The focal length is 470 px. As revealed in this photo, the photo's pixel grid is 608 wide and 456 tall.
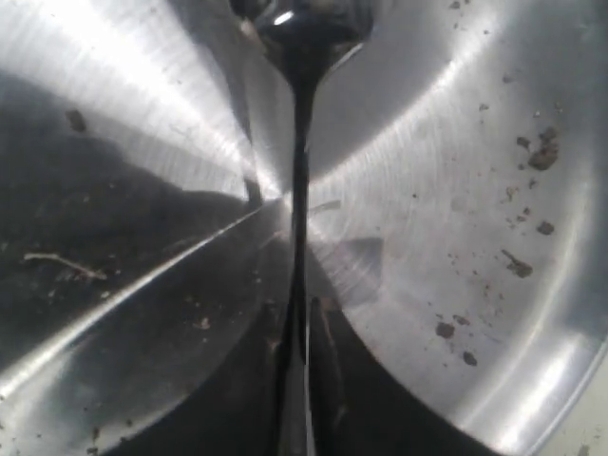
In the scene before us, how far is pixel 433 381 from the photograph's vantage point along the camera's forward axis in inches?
5.61

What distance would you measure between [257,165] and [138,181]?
3.0 centimetres

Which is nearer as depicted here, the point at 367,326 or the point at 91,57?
the point at 91,57

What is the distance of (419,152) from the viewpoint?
12.6 cm

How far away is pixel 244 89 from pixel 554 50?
86 mm

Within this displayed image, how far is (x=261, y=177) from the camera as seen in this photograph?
0.120 m

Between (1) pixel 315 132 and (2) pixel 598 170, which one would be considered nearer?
(1) pixel 315 132

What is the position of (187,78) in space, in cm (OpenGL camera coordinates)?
(-2.8, 3.2, -11.4)

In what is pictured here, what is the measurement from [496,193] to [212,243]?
0.266 feet

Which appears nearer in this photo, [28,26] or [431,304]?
[28,26]

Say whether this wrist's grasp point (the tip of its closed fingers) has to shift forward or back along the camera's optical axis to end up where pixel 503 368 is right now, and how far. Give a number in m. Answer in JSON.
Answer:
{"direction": "forward", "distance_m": 0.028}

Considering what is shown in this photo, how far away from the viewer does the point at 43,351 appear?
0.120 m

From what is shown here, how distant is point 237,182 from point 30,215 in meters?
0.050

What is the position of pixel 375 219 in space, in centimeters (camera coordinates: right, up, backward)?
(2.0, -0.3, -12.7)

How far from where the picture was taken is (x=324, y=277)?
12.2cm

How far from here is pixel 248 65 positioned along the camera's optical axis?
11.1 centimetres

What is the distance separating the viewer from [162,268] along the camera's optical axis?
124 millimetres

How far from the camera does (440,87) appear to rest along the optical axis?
0.405ft

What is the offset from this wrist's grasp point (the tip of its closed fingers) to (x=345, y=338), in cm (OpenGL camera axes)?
(0.9, 0.6, 2.6)

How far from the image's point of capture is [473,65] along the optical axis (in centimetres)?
12.4

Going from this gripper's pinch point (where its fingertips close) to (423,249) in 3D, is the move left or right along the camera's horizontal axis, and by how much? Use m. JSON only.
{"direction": "right", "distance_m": 0.035}

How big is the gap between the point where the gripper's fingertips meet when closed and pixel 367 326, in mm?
23

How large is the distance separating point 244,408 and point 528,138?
109 mm

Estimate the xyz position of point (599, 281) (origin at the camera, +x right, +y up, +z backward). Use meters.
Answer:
(0.091, -0.022, -0.145)
